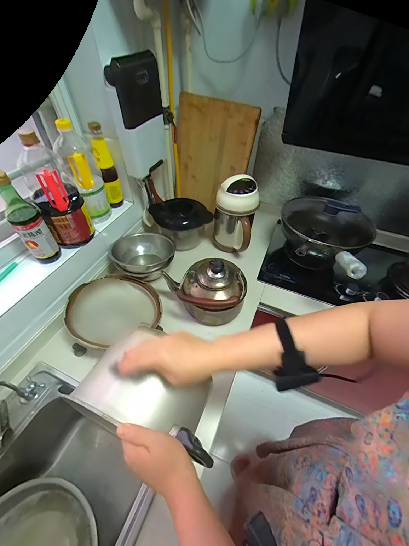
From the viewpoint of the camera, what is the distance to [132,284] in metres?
0.779

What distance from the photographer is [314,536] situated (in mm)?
296

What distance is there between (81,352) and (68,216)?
392 millimetres

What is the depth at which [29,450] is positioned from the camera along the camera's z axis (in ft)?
2.233

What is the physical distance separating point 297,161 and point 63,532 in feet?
4.660

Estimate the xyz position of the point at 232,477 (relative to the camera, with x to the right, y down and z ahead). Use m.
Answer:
(0.136, 0.997, 1.091)

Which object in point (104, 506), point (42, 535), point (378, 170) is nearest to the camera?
point (42, 535)

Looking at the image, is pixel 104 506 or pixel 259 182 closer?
pixel 104 506

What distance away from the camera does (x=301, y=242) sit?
79.7cm

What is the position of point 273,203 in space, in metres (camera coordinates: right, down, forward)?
(0.365, -0.369, 1.177)

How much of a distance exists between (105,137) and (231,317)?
2.278 ft

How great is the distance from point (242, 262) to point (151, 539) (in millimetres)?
807

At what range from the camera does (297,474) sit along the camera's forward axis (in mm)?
386

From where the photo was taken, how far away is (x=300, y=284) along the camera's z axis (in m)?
0.836

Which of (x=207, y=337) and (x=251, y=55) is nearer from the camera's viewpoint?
(x=207, y=337)

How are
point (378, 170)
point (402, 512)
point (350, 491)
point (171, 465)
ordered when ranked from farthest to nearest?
1. point (378, 170)
2. point (171, 465)
3. point (350, 491)
4. point (402, 512)

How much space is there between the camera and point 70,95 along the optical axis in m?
0.648

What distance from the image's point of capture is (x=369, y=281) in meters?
1.103

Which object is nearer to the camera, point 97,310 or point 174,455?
point 174,455

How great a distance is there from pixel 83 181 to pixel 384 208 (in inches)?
45.59

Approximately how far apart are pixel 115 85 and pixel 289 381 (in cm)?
79.3

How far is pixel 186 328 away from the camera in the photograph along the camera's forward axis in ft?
2.348

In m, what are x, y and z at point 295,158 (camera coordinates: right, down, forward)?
(0.393, -0.493, 0.962)
